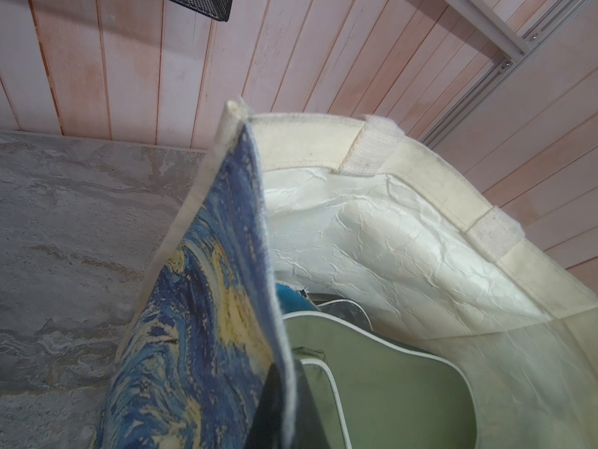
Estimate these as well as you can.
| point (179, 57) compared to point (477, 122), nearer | point (179, 57) |
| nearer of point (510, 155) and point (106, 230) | point (106, 230) |
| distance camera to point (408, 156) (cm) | 15.6 |
